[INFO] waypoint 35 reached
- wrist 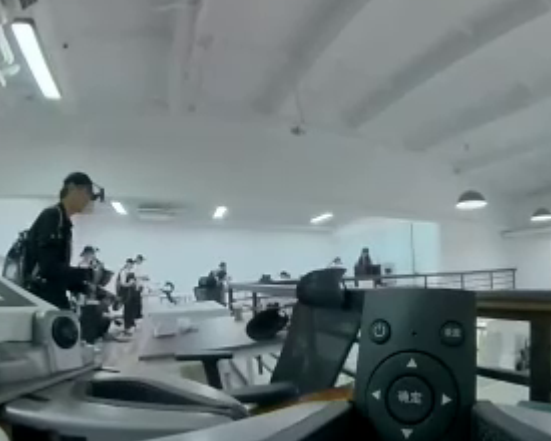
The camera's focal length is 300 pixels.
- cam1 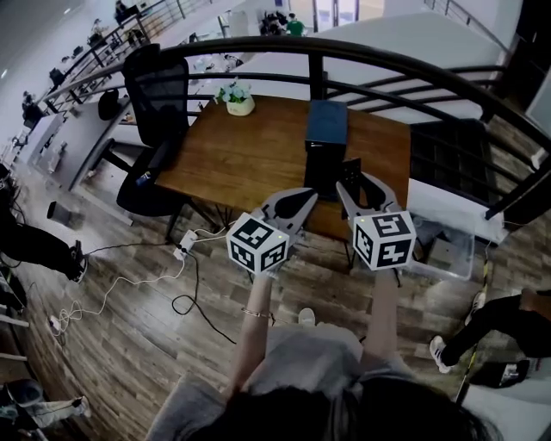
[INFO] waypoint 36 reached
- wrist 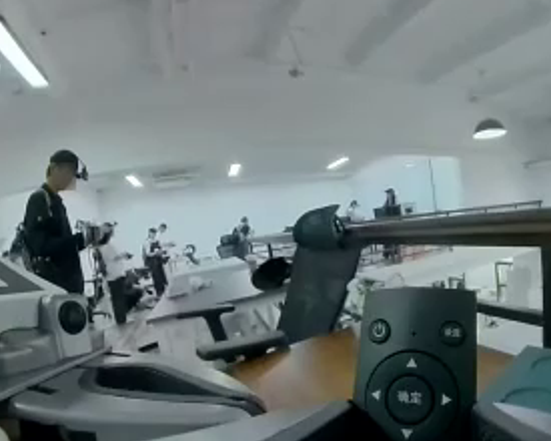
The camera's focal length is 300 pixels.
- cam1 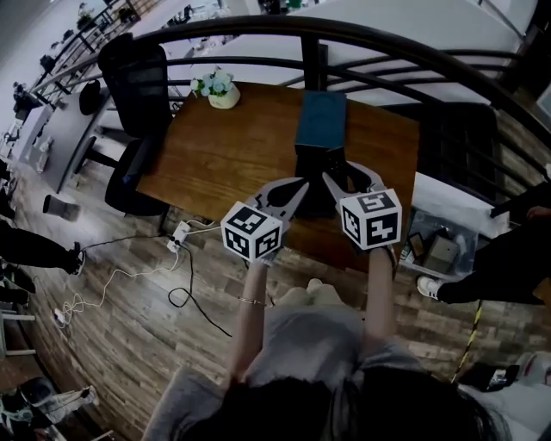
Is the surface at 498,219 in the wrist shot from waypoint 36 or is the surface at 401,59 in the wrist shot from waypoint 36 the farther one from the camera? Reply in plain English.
It would be the surface at 401,59 in the wrist shot from waypoint 36.
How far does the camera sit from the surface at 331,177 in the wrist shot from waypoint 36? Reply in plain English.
Looks like 17 feet.
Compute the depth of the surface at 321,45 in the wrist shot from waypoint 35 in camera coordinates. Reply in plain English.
It's 10 feet away.
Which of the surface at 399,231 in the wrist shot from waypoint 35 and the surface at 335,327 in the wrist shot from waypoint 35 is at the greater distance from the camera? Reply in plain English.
That's the surface at 399,231 in the wrist shot from waypoint 35.
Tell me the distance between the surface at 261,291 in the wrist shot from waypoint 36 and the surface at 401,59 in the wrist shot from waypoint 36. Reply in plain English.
I'd say 13 feet.
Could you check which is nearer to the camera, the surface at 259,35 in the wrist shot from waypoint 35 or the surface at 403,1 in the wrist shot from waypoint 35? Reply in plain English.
It's the surface at 403,1 in the wrist shot from waypoint 35.
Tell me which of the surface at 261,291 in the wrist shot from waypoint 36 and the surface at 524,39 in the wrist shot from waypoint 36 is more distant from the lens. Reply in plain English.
That would be the surface at 524,39 in the wrist shot from waypoint 36.
